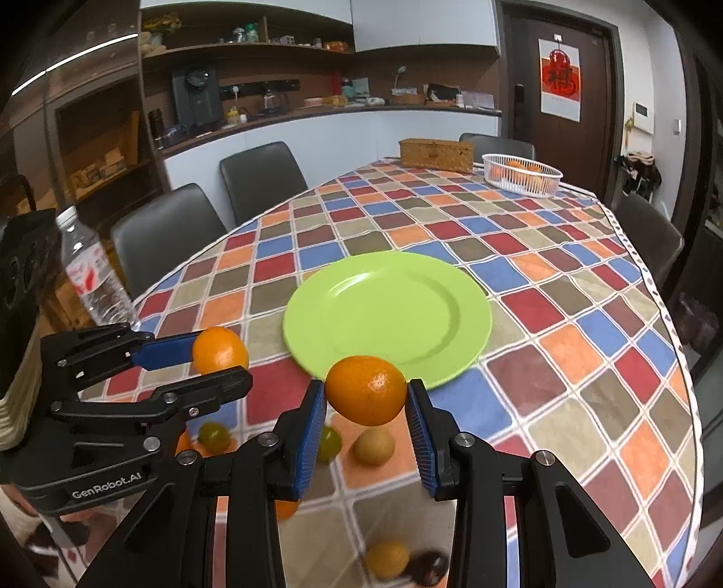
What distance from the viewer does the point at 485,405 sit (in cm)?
21.3

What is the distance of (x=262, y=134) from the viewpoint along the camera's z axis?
1.008m

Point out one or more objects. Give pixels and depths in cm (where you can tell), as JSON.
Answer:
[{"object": "white basket", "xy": [521, 174], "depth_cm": 62.1}, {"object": "water bottle", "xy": [92, 276]}, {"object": "kiwi", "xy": [372, 445], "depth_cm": 17.6}, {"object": "wicker box", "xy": [436, 153], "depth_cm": 79.7}, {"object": "green plate", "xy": [388, 289], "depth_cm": 33.4}]

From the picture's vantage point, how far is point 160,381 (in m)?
0.251

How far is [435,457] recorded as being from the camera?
0.232ft

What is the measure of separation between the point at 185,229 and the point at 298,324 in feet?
2.428

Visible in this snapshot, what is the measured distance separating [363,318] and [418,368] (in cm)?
9.3

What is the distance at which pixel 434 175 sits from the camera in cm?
76.8

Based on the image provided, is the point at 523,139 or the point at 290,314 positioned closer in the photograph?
the point at 290,314

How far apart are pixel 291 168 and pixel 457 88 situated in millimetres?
1453

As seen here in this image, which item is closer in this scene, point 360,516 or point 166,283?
point 360,516

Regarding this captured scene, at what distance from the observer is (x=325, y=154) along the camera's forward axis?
1.392m

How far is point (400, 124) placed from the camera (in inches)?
65.18

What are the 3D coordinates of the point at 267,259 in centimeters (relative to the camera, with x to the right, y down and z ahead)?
(-16.2, -8.5, 43.5)

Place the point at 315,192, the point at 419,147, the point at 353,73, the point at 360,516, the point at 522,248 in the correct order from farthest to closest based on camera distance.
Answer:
the point at 353,73 > the point at 419,147 > the point at 315,192 > the point at 522,248 > the point at 360,516

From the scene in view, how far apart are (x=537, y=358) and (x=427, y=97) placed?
2.100m

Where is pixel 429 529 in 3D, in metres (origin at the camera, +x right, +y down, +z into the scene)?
(0.043, 0.147, 0.142)

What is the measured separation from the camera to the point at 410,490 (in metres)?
0.167
